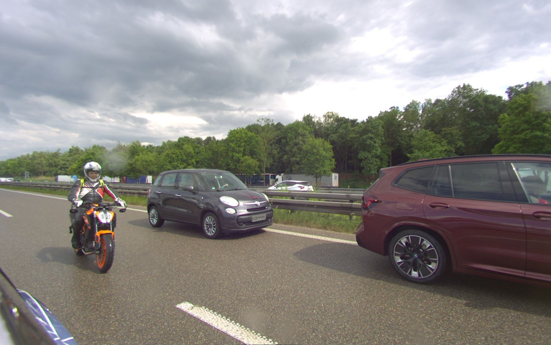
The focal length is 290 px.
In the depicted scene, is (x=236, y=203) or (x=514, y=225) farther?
(x=236, y=203)

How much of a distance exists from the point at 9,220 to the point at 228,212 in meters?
9.46

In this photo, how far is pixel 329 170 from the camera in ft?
146

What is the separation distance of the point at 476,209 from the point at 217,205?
15.6ft

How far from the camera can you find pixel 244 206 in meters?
6.53

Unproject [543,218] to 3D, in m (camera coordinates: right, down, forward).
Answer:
(2.86, 0.48, 3.01)

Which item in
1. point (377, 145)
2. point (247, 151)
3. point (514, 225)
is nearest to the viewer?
point (514, 225)

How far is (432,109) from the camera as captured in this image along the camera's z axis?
61116mm

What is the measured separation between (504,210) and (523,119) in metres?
31.8

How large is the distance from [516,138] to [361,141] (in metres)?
36.3

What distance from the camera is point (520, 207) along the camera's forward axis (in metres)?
3.18

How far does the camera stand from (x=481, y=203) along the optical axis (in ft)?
11.2

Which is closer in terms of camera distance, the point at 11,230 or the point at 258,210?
the point at 258,210

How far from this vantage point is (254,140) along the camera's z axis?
2172 inches

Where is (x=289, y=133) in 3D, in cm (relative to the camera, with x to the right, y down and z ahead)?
(497, -1011, 7845)

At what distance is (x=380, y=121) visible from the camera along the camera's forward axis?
209 feet

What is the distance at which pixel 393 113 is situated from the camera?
67.9m

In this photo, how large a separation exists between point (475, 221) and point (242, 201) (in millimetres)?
4331

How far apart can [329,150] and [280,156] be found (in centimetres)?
3273

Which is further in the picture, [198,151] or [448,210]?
[198,151]

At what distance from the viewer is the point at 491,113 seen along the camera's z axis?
52.8 m

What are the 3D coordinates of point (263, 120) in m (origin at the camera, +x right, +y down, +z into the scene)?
(-1.48, -9.15, 52.40)

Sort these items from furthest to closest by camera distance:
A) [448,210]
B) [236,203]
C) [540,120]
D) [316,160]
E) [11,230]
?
[316,160], [540,120], [11,230], [236,203], [448,210]
